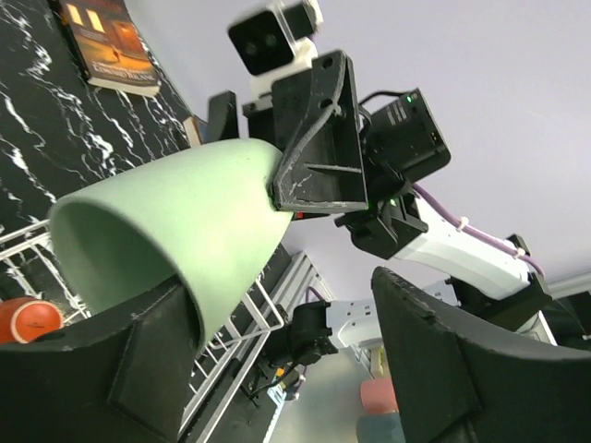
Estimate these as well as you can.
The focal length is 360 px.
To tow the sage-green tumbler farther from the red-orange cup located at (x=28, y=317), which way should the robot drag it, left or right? right
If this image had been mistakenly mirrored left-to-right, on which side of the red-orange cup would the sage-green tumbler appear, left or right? left
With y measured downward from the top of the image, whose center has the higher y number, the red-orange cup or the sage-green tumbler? the red-orange cup
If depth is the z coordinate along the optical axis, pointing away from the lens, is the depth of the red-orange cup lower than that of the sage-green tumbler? no
